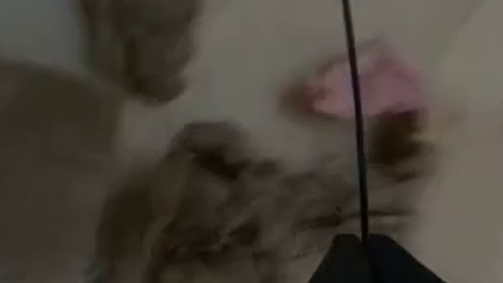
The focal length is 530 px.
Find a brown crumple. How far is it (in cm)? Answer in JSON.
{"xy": [138, 5], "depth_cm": 16.7}
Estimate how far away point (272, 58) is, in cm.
19.6
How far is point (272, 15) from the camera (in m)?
0.196
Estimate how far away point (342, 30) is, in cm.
21.2
